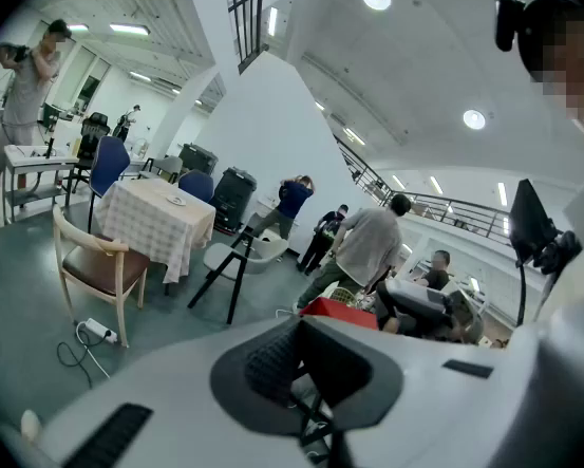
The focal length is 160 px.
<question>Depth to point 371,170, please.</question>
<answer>The camera is 16.5 feet from point 371,170.</answer>
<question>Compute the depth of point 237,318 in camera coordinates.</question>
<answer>It's 4.1 feet away.</answer>
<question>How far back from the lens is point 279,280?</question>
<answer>Roughly 7.5 feet.</answer>
